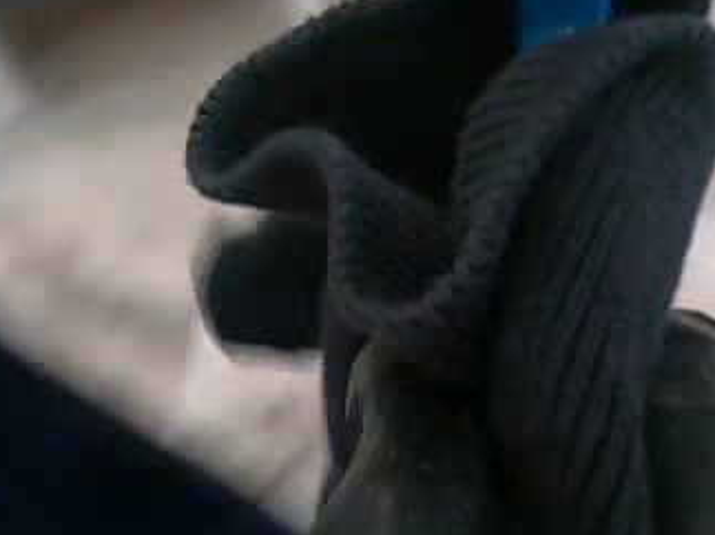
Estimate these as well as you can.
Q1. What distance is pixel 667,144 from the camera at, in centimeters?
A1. Its depth is about 6.6 centimeters.

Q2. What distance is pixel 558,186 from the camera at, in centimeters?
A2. Its depth is about 6.5 centimeters.

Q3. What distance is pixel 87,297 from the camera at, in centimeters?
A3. Its depth is about 97.1 centimeters.

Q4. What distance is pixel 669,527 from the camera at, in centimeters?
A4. Its depth is about 5.7 centimeters.

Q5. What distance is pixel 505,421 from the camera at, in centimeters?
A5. Its depth is about 6.3 centimeters.

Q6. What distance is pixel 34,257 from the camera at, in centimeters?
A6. Its depth is about 101.8 centimeters.

